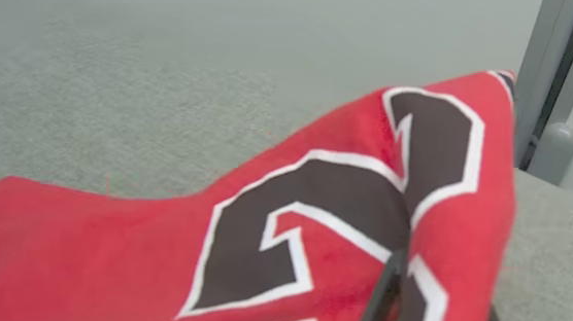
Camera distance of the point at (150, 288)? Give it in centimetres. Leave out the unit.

16

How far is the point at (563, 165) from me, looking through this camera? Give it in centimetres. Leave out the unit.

50

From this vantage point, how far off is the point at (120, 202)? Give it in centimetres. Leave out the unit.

20

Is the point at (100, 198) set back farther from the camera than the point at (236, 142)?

Nope

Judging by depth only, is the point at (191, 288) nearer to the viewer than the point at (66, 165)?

Yep

